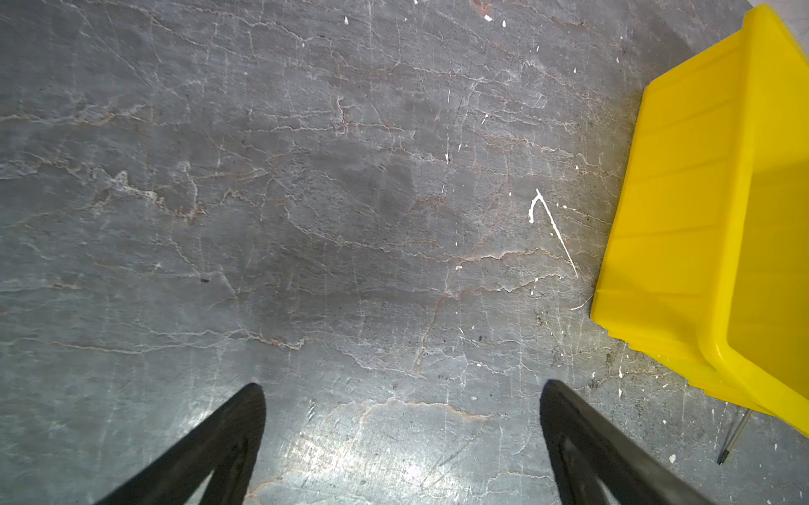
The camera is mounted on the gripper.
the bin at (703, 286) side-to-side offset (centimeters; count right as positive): 17
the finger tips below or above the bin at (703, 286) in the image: below
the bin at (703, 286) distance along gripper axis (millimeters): 65
